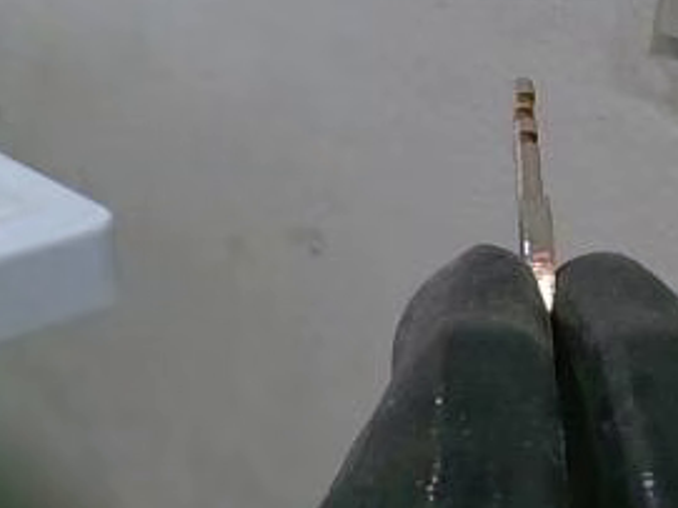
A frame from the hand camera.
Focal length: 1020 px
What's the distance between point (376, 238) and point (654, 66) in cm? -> 19.0 centimetres
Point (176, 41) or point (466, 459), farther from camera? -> point (176, 41)
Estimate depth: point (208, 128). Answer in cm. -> 61.4 centimetres
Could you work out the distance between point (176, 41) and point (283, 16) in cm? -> 11.0 centimetres
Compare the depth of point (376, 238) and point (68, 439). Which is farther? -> point (68, 439)
